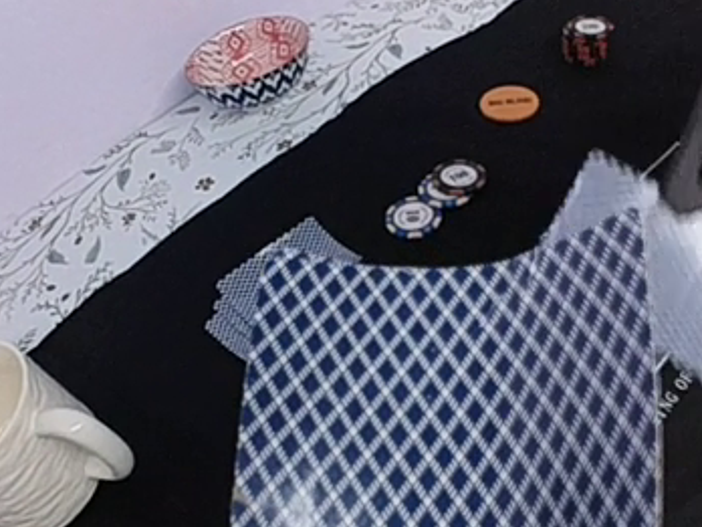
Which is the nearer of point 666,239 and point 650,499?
point 650,499

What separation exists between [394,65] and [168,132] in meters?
0.22

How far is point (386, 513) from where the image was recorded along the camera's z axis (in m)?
0.08

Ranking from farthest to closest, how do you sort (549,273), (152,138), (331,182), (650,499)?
(152,138)
(331,182)
(549,273)
(650,499)

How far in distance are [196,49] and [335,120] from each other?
16.2 centimetres

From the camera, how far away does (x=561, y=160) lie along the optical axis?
48.5 cm

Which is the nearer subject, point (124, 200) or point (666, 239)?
point (666, 239)

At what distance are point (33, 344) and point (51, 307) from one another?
1.35 inches

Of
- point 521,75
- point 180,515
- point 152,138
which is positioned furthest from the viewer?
point 152,138

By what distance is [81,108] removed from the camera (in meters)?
0.60

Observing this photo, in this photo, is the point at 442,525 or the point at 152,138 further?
the point at 152,138

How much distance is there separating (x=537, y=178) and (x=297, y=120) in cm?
22.4

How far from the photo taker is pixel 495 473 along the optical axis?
0.263ft

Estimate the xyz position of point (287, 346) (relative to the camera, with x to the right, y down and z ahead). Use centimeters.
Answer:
(-0.9, 1.2, 9.6)

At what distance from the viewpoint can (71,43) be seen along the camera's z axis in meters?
0.57

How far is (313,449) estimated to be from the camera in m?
0.09

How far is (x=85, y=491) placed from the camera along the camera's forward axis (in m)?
0.37

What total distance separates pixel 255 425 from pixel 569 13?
0.64 meters

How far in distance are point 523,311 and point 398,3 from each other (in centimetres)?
68.6

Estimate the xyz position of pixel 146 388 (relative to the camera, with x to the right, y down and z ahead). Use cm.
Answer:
(-13.4, 8.0, 42.9)

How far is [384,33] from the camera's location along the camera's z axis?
66.9cm

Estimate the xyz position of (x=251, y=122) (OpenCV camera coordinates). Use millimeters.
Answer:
(-91, -128, 611)

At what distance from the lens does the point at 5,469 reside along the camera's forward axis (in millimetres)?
328
